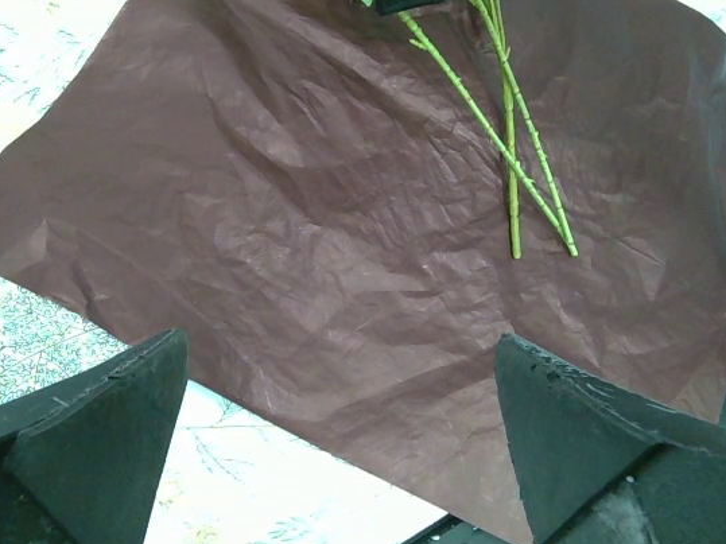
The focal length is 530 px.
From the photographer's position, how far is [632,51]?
505mm

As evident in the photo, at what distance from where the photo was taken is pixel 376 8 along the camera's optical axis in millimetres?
388

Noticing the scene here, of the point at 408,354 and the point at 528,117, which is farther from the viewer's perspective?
the point at 528,117

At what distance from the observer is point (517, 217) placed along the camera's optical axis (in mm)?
423

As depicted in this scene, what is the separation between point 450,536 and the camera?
1.167 feet

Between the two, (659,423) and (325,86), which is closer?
(659,423)

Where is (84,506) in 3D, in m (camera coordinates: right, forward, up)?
(-0.049, 0.089, -0.041)

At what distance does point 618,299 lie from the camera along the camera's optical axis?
442mm

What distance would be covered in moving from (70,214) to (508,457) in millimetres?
336

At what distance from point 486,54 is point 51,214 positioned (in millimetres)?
359

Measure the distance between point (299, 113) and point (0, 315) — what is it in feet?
0.761

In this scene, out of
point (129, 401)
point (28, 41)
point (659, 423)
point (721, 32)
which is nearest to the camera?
point (659, 423)

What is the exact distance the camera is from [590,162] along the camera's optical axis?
0.464 metres

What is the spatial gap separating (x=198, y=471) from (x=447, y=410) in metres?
0.171

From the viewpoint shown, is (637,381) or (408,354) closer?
(408,354)

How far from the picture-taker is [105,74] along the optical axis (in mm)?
340

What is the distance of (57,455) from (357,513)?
0.290 metres

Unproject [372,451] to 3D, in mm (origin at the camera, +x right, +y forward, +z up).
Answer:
(6, 348, -119)

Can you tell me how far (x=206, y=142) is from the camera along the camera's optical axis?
1.158 ft

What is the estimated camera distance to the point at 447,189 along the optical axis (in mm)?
411

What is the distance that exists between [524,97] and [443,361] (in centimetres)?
24.1

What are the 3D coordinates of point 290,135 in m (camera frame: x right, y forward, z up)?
(-0.052, 0.374, 0.098)

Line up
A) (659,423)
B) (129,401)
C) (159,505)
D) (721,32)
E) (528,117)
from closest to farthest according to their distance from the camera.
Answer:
(659,423) → (129,401) → (159,505) → (528,117) → (721,32)
